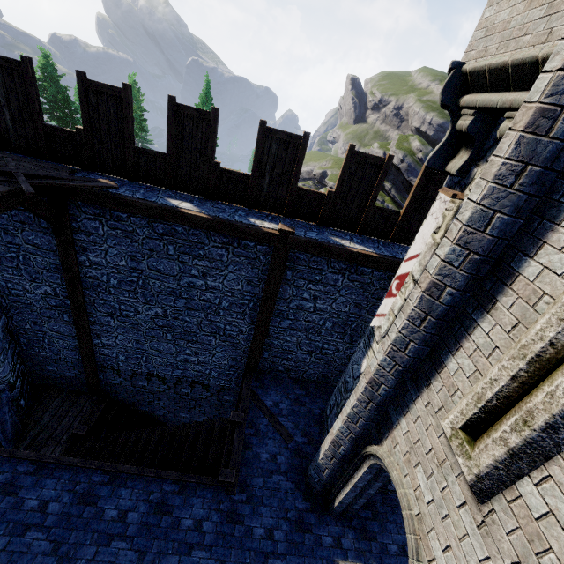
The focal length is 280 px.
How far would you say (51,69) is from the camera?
42531 millimetres

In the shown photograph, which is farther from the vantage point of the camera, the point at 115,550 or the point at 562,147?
the point at 115,550

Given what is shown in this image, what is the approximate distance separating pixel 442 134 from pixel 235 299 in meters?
73.6

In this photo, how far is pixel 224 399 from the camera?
10.2m

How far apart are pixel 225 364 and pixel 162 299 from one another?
2.97 meters

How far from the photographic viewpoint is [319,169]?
203ft

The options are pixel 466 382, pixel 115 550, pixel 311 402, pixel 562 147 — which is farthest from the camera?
pixel 311 402

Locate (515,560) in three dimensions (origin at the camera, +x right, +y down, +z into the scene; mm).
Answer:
(2073, 2471, 2498)

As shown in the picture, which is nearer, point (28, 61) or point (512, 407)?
point (512, 407)

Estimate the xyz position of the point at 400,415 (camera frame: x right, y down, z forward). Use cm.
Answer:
(193, 217, 459)

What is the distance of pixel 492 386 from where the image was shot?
2.92 metres

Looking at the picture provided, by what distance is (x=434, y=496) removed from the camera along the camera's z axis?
140 inches

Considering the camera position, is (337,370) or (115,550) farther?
(337,370)

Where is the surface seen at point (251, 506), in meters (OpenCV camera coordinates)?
(-0.67, 4.97, 6.25)

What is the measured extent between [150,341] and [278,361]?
404 centimetres

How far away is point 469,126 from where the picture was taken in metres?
3.94

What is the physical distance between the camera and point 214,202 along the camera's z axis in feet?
23.4

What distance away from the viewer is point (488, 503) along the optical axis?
2.85 metres

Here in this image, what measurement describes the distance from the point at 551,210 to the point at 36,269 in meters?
10.2

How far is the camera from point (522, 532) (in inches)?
98.3

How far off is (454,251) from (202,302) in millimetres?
6250

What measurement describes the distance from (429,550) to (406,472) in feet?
2.78

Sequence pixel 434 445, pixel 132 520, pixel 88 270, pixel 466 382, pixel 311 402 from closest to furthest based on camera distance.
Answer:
1. pixel 466 382
2. pixel 434 445
3. pixel 132 520
4. pixel 88 270
5. pixel 311 402
